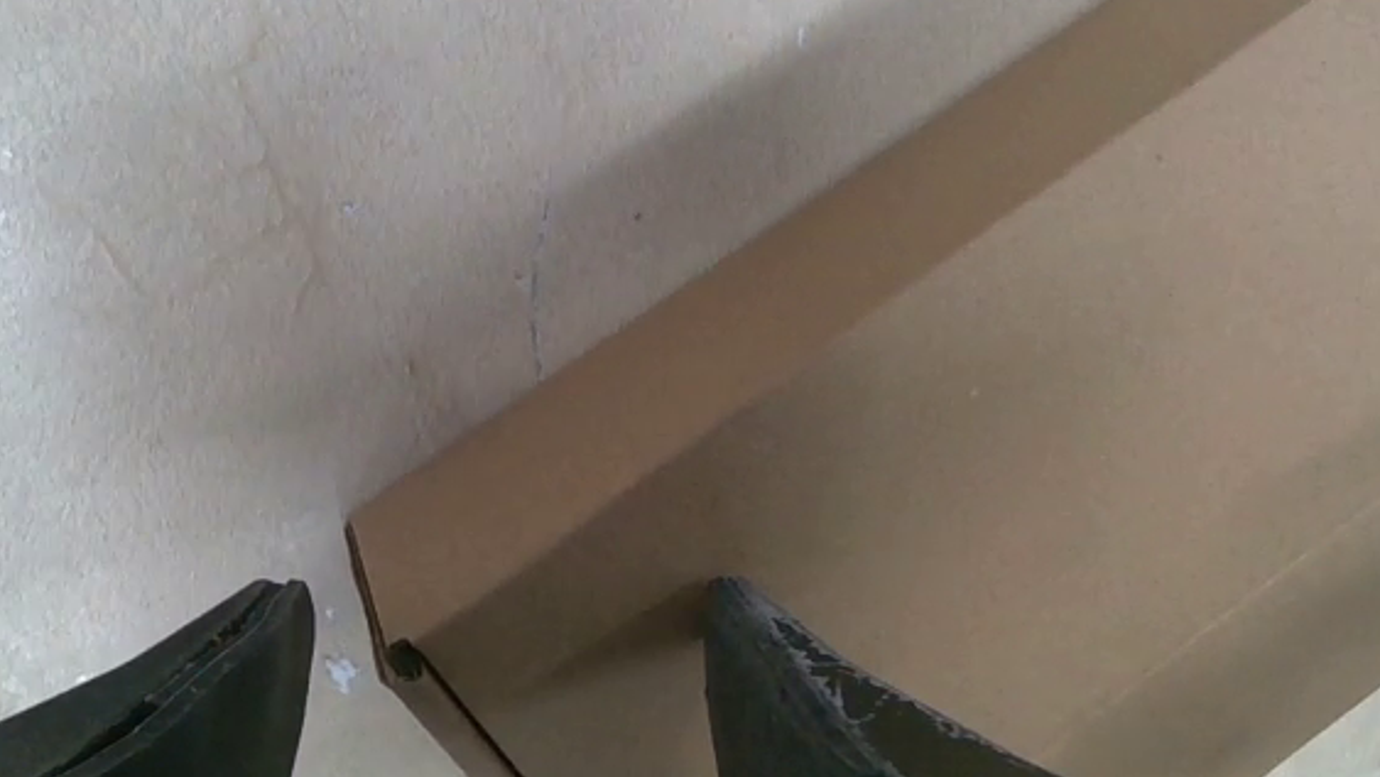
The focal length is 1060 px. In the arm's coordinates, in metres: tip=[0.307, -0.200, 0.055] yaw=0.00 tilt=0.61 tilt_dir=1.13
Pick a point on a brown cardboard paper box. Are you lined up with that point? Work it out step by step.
Brown cardboard paper box: at (1057, 413)
Spot straight below the gripper: (502, 602)
Gap right in the picture ~ 0.084 m
Gap up in the picture ~ 0.023 m
Picture right, in the arm's axes = (cos(yaw), sin(yaw)) = (cos(0.00), sin(0.00)) = (1.000, 0.000)
Picture up, in the arm's axes = (-sin(yaw), cos(yaw)) = (0.000, 1.000)
Move = gap right * picture right + gap up * picture up = 0.084 * (1.000, 0.000) + 0.023 * (0.000, 1.000) = (0.084, 0.023) m
Target = tip + move = (0.307, -0.200) + (0.084, 0.023) = (0.391, -0.177) m
Distance to move = sqrt(0.084**2 + 0.023**2) = 0.087 m
Lined up (within 0.02 m)? 0.087 >= 0.02, so no
